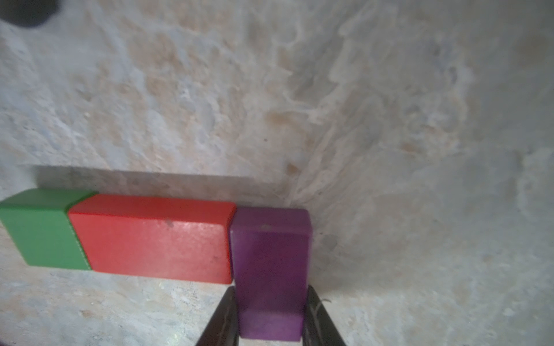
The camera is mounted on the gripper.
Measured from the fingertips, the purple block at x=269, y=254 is 3.5 centimeters away.
